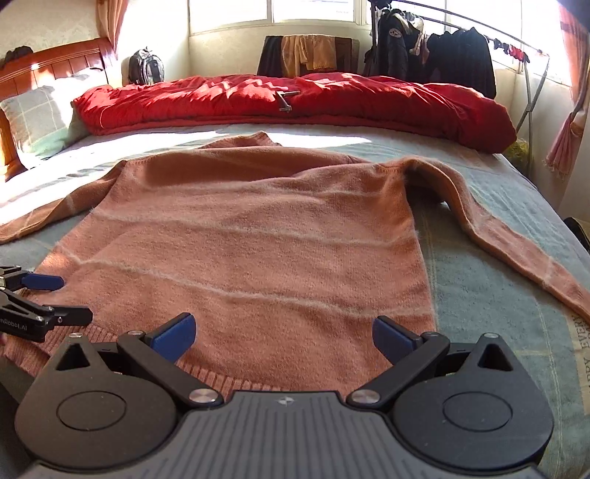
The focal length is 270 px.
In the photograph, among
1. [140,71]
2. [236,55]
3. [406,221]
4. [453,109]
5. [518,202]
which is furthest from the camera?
[236,55]

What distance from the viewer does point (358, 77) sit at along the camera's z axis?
795 millimetres

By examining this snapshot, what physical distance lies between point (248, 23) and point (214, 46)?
1.301 ft

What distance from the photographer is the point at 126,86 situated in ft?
3.63

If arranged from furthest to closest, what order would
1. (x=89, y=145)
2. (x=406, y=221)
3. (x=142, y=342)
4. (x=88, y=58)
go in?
(x=88, y=58)
(x=89, y=145)
(x=406, y=221)
(x=142, y=342)

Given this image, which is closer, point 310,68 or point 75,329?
point 75,329

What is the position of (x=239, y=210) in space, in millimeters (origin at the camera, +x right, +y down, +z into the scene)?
(-57, -53, 337)

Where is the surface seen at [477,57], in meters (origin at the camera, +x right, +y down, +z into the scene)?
(1.174, -1.195, 1.032)

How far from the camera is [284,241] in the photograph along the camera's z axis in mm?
295

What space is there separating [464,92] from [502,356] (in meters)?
1.01

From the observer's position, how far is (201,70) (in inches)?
85.02

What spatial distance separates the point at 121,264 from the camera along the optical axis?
271mm

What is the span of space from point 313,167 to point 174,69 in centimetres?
239.1

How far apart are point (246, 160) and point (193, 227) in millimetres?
164

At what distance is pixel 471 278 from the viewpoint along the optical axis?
256mm

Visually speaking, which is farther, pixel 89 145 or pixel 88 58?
pixel 88 58

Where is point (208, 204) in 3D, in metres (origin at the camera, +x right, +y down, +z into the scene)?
(-0.102, -0.066, 0.357)

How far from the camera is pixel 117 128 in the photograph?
89.0cm

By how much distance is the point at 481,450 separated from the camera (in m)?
0.03

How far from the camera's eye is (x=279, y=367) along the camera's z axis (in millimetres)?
190

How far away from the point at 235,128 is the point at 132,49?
1591mm

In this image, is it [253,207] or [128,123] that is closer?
[253,207]

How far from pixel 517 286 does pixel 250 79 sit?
1.04m
